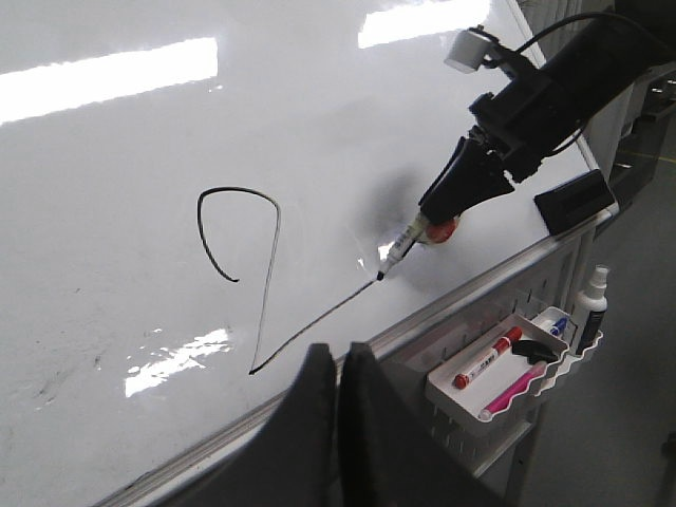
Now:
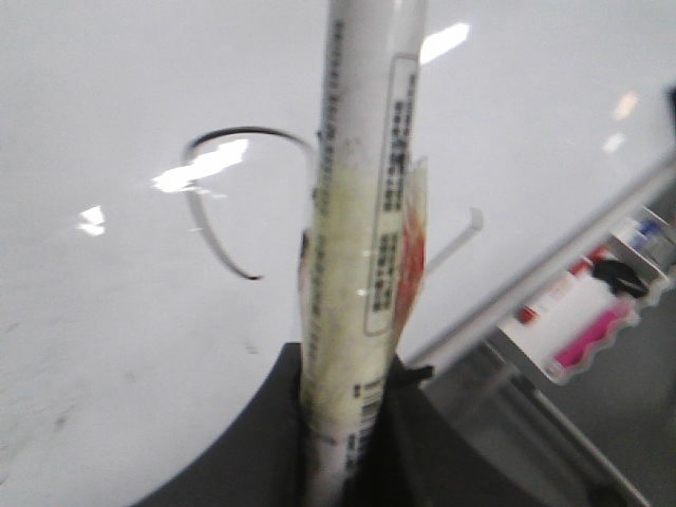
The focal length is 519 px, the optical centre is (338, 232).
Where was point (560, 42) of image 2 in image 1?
[437, 155]
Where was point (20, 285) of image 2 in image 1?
[85, 263]
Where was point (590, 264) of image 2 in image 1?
[509, 343]
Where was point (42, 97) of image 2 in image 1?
[112, 156]
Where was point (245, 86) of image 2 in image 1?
[230, 161]
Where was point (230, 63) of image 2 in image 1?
[221, 148]
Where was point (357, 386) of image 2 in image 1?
moved
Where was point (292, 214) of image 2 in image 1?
[259, 242]
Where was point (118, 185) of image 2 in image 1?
[150, 210]
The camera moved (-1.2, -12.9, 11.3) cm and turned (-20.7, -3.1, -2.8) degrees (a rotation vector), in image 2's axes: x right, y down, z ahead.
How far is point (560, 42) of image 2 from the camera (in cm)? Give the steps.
Match in image 1: (437, 155)
Lens distortion: small
Corrected for the turn = (437, 155) rotated by (20.7, 3.1, 2.8) degrees = (491, -53)
Parallax in y = -53 - 42 = -95 px
Pixels from centre = -53 - 232 = -285 px
Depth = (focal length * move down - pixels from centre * move ahead) / parallax = (519 * (-12.9) - (-285) * 11.3) / (-95) = (-6695.1 - (-3220.5)) / (-95) = -3474.6 / (-95) = 36.6 cm
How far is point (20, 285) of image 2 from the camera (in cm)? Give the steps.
Match in image 1: (85, 263)
Lens distortion: small
Corrected for the turn = (85, 263) rotated by (20.7, 3.1, 2.8) degrees = (111, 60)
Parallax in y = 60 - 285 = -225 px
Pixels from centre = 60 - 232 = -172 px
Depth = (focal length * move down - pixels from centre * move ahead) / parallax = (519 * (-12.9) - (-172) * 11.3) / (-225) = (-6695.1 - (-1943.6)) / (-225) = -4751.5 / (-225) = 21.1 cm
